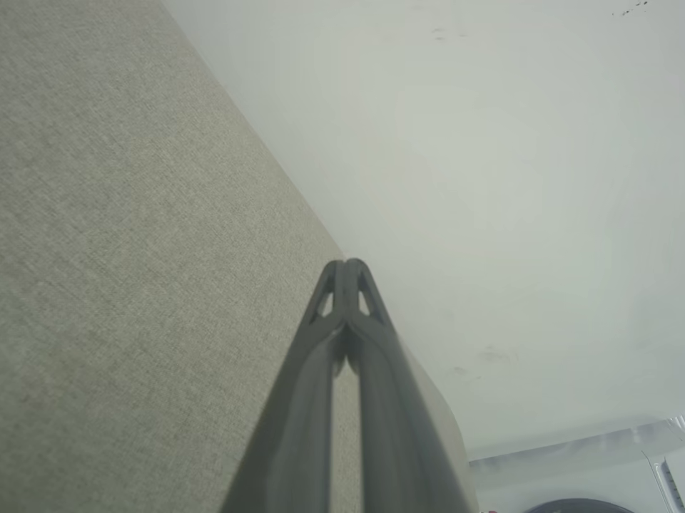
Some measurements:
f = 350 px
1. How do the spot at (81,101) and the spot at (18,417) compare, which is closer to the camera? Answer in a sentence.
The spot at (18,417) is the nearer one.
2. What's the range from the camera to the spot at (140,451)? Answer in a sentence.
The camera is 11.0 centimetres from the spot at (140,451).
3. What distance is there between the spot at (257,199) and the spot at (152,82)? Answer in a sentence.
That's roughly 7.8 centimetres.
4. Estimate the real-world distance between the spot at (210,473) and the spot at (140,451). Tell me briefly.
~2.6 centimetres
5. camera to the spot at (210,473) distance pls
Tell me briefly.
Looks like 12.4 centimetres.
